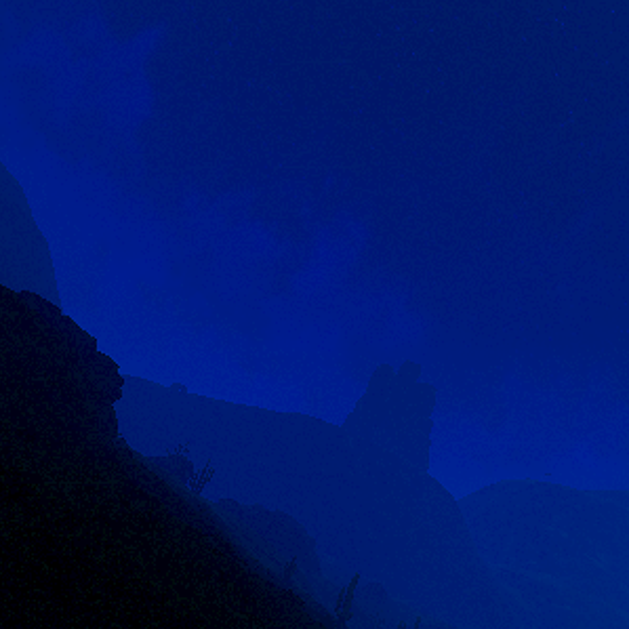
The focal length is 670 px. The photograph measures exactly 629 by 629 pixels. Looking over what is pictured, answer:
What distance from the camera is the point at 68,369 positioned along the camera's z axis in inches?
1399

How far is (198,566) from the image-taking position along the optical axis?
23129mm

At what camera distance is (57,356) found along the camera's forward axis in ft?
116

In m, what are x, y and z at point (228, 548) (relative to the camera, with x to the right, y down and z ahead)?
(-4.92, 13.15, 36.51)

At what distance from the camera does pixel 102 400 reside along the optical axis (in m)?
41.4

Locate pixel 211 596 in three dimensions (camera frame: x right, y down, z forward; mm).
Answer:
(-3301, 8961, 20488)

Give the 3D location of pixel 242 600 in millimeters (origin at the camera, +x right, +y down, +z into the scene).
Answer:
(-2636, 10344, 23469)

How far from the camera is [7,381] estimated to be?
26.3 metres

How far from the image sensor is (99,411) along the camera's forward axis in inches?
1531

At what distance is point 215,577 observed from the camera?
23.0 meters

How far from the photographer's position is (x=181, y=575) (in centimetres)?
2058

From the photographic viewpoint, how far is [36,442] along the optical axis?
2560 centimetres
